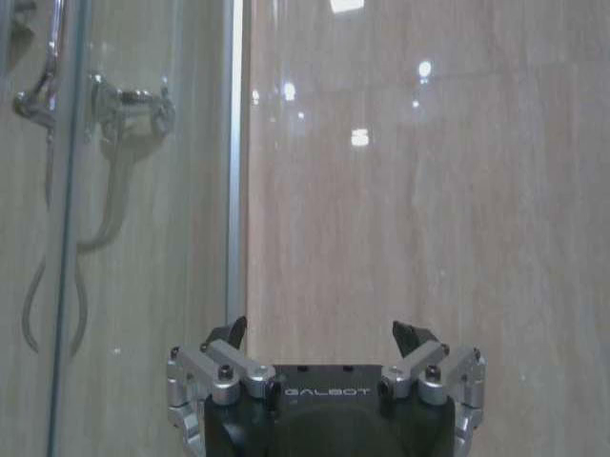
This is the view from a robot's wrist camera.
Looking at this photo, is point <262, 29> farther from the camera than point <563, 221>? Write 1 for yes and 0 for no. 1
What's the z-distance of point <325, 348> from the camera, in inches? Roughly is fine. 22
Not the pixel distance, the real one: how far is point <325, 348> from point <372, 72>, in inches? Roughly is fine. 16
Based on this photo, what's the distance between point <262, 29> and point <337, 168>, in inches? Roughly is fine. 12
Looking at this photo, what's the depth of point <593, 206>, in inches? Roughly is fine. 20
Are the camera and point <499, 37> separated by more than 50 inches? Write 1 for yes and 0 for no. 0
